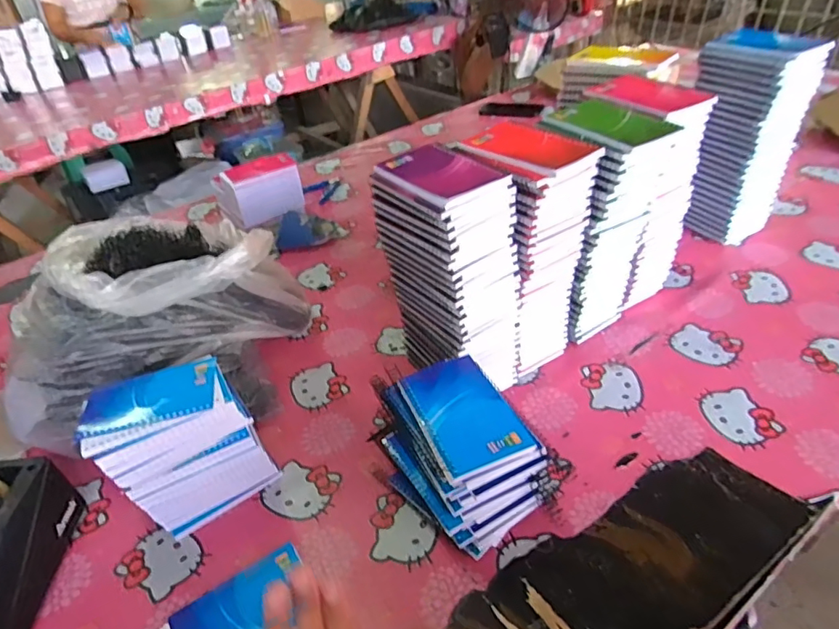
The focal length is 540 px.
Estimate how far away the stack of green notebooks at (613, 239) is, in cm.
68.4
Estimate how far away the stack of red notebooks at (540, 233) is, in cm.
67.1
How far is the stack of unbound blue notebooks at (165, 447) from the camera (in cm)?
58.3
